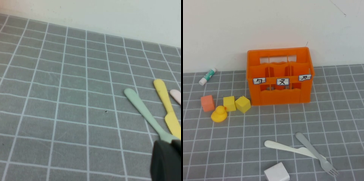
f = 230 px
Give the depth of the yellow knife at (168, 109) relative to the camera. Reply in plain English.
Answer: The picture puts the yellow knife at (168, 109) at a depth of 440 mm.
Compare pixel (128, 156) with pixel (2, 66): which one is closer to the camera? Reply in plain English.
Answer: Between pixel (2, 66) and pixel (128, 156), the nearer to the camera turns out to be pixel (128, 156).
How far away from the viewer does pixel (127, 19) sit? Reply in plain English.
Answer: The picture puts pixel (127, 19) at a depth of 614 mm.
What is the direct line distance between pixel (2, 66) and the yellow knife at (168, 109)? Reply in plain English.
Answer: A string stretched from pixel (2, 66) to the yellow knife at (168, 109) would measure 322 mm.
